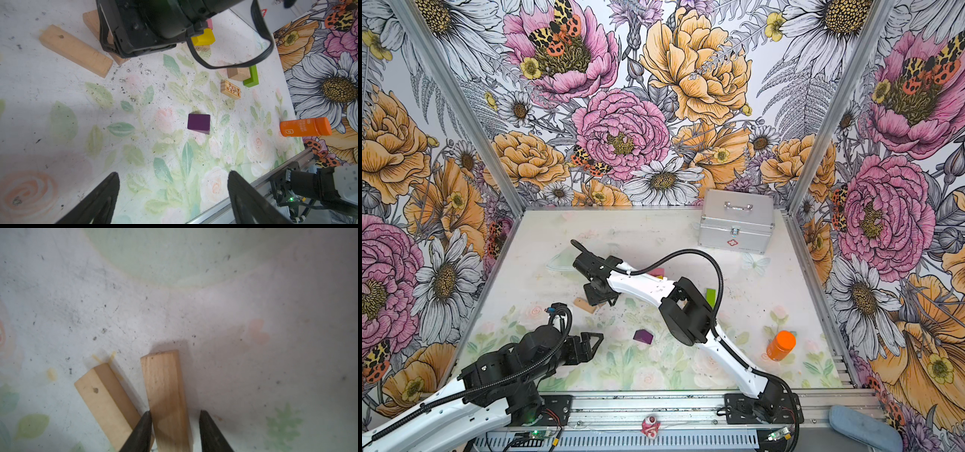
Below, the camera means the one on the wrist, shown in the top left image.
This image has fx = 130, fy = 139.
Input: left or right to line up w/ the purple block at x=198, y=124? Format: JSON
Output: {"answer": "right"}
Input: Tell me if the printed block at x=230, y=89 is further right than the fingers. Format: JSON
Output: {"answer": true}
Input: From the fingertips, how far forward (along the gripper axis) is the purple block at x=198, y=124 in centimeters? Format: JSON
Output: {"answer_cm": 13.8}
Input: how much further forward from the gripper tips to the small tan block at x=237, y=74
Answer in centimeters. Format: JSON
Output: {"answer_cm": 26.3}
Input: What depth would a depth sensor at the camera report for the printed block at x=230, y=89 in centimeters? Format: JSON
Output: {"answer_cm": 31.5}
